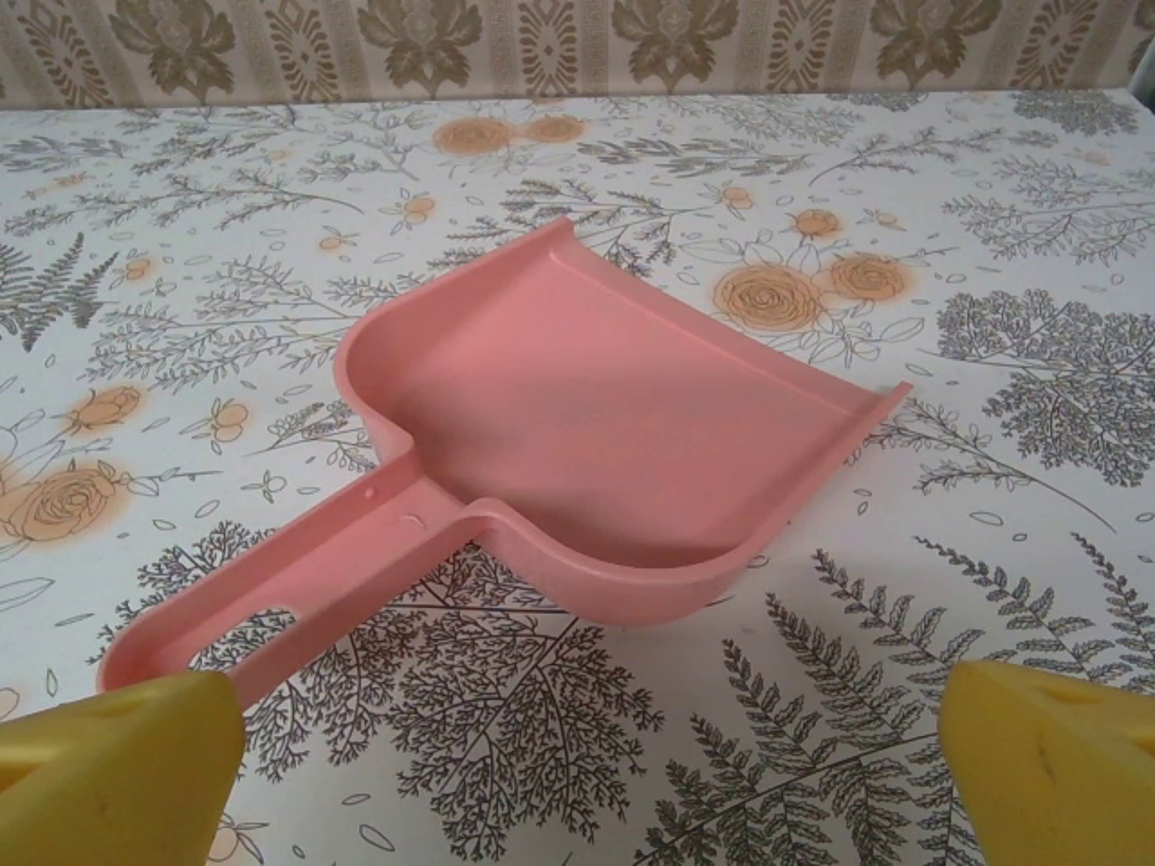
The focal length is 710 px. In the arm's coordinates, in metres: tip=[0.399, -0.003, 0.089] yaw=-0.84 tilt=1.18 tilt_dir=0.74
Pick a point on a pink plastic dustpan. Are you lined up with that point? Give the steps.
Pink plastic dustpan: pixel (563, 419)
Going straight down, the gripper lands at: (601, 840)
Gap right in the picture ≈ -0.007 m
Gap up in the picture ≈ 0.119 m
Picture right, in the arm's axes = (cos(yaw), sin(yaw)) = (cos(-0.84), sin(-0.84)) = (0.667, -0.745)
Picture up, in the arm's axes = (-sin(yaw), cos(yaw)) = (0.745, 0.667)
Move = gap right × picture right + gap up × picture up = -0.007 × (0.667, -0.745) + 0.119 × (0.745, 0.667) = (0.084, 0.085) m
Goal = tip + move = (0.399, -0.003) + (0.084, 0.085) = (0.483, 0.082) m
Distance to move = √(0.084² + 0.085²) = 0.120 m
Lined up (within 0.02 m)? 0.120 ≥ 0.02, so no
